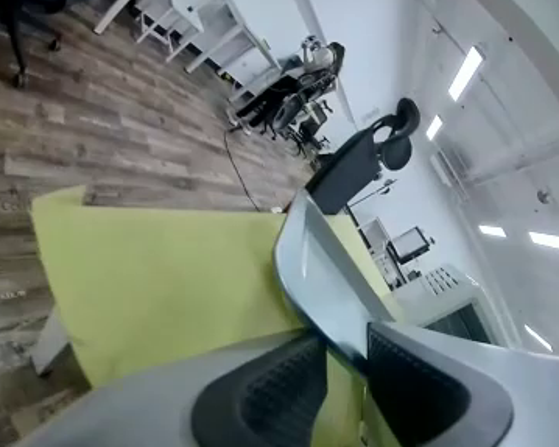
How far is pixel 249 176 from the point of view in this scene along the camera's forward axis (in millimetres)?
2363

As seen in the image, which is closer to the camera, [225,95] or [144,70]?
[144,70]

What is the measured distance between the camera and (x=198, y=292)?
0.23 m

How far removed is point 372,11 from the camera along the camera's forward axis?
2357 millimetres

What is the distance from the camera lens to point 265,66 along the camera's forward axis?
9.954 ft

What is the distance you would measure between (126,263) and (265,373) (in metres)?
0.17

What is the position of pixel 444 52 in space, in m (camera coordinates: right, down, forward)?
(2.430, -2.768, 2.573)

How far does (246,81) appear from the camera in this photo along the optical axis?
3.23m

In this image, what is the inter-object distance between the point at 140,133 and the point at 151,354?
1.53 m

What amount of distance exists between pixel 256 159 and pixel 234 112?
0.64 metres

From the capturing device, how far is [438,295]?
38.8cm

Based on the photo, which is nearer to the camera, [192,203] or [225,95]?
[192,203]

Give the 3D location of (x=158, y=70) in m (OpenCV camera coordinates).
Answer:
(-1.058, -1.210, 1.722)

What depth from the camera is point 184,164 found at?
62.72 inches

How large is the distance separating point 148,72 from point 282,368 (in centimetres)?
221.0

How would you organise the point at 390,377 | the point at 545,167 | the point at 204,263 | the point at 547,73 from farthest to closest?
the point at 545,167 > the point at 547,73 > the point at 204,263 > the point at 390,377

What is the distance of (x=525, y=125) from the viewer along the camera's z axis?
1.97 m

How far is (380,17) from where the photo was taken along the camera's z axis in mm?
2462

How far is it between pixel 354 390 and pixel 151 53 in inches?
99.08

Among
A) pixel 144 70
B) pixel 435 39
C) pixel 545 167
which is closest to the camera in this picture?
pixel 144 70

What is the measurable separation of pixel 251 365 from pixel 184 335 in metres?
0.15

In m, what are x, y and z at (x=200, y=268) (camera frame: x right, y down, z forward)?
(-0.084, 0.047, 0.251)

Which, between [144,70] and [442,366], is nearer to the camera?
[442,366]
